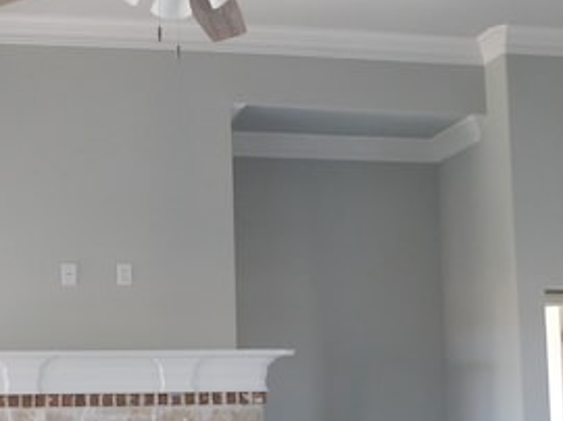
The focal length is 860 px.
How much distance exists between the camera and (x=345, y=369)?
18.9ft

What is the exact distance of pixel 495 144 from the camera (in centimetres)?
544

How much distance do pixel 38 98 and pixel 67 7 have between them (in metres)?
0.51

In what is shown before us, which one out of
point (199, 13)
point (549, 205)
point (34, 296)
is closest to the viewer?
point (199, 13)

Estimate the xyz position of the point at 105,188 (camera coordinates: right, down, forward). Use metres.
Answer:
(-0.97, -0.12, 4.69)

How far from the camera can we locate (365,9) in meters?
4.89

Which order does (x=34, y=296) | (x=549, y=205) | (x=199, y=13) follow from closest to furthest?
1. (x=199, y=13)
2. (x=34, y=296)
3. (x=549, y=205)

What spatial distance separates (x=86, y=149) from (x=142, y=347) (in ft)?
3.71

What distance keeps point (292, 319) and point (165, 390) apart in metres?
1.46

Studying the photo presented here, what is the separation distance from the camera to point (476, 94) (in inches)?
217

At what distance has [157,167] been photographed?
4.78 metres

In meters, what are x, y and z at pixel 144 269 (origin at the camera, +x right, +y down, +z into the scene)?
(-0.75, 0.32, 4.66)

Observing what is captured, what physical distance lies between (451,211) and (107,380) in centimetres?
271

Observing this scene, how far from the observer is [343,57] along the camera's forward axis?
527cm

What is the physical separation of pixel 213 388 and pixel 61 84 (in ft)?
6.11

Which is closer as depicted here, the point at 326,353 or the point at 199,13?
the point at 199,13

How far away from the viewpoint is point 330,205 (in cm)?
595

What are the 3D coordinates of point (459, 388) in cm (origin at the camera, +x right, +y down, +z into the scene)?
(114, 116, 574)

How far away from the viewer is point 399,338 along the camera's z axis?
5908 millimetres

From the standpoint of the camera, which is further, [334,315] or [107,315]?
[334,315]

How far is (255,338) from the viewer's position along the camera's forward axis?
18.4ft

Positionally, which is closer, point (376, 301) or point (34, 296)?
point (34, 296)

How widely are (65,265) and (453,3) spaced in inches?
97.9
